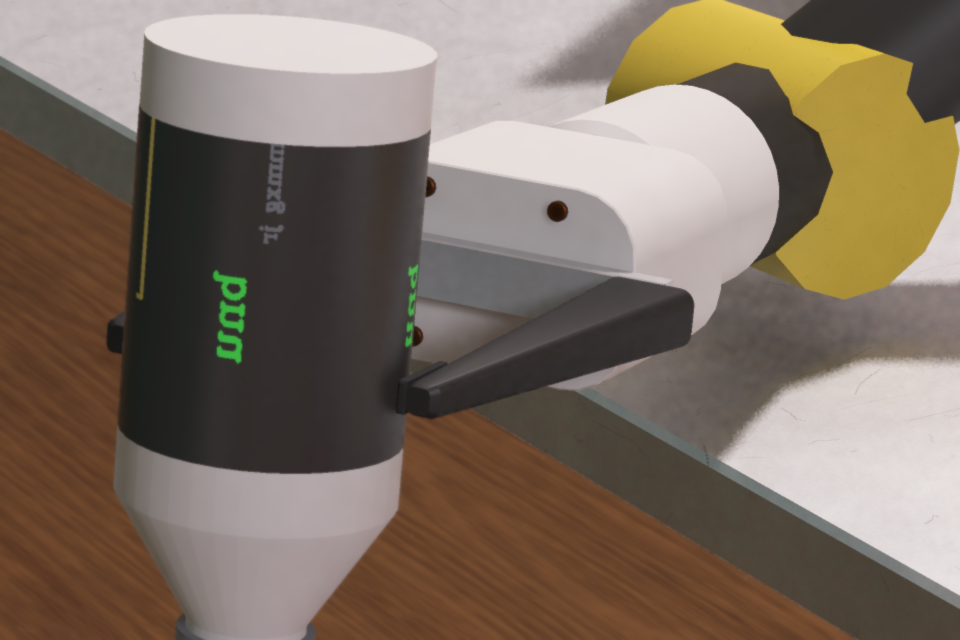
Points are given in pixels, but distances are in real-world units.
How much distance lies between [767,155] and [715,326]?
89 millimetres

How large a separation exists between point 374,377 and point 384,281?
0.067ft

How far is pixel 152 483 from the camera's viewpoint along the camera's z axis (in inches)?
33.04

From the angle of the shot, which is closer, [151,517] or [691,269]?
[151,517]

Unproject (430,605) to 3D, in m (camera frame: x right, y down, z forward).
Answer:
(-0.032, 0.185, 2.633)

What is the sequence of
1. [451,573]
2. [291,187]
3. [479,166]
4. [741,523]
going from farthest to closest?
[451,573], [741,523], [479,166], [291,187]

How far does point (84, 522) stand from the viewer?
2.79 m

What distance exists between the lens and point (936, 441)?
104.5cm

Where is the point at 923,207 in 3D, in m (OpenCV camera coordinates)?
(0.122, -0.031, 1.119)

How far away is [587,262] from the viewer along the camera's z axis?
3.098 ft

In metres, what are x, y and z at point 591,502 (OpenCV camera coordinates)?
(0.076, 0.125, 2.772)

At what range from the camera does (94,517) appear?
2.79 meters

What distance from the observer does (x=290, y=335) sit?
0.82 metres

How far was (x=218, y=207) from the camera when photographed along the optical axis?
81.8cm

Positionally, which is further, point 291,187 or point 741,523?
point 741,523

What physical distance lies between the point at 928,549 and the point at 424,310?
0.14m

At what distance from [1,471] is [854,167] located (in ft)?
6.04

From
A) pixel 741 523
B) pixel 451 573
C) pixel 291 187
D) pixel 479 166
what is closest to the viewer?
pixel 291 187

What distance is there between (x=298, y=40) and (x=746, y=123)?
0.771 feet

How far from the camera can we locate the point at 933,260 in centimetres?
116.7

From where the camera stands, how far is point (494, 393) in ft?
2.82

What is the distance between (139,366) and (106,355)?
2.25 metres
